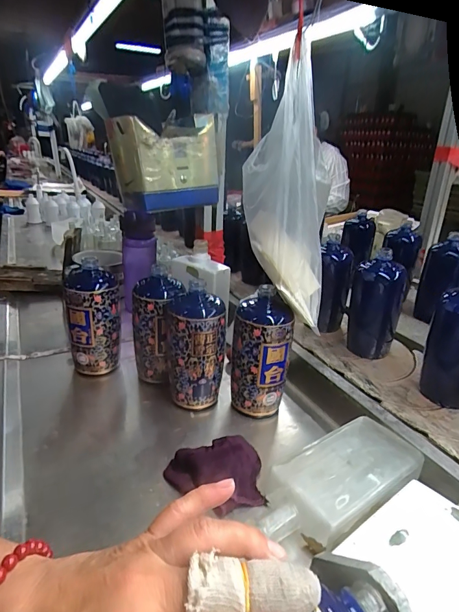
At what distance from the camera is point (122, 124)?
553 mm

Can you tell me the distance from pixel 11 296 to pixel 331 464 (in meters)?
0.832

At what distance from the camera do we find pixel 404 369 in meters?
0.645

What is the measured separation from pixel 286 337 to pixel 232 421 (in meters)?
0.152

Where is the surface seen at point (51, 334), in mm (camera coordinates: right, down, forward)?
(-380, 60, 796)

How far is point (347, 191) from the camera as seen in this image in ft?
6.921

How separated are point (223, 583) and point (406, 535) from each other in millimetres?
244

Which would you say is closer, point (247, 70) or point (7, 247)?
point (7, 247)

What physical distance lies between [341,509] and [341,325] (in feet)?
1.514

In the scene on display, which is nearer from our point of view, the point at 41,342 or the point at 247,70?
the point at 41,342

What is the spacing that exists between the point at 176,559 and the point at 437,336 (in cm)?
49.8

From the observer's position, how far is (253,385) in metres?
0.523

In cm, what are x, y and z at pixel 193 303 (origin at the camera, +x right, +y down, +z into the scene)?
(-4.9, -0.3, 50.8)

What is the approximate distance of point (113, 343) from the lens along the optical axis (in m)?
0.617

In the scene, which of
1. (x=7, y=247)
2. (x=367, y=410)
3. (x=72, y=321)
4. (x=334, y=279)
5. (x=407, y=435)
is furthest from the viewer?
(x=7, y=247)

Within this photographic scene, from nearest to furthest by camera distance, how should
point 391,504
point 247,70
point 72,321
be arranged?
point 391,504 < point 72,321 < point 247,70

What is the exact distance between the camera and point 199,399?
21.36 inches

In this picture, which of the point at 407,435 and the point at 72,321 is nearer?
the point at 407,435

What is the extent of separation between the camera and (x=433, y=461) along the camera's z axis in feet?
1.443

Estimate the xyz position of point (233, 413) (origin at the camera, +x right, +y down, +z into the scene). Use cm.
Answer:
(0.6, 16.2, 55.9)

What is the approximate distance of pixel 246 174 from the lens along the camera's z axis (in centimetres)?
50.7

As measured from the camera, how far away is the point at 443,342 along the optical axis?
551mm

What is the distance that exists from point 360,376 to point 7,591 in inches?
20.69
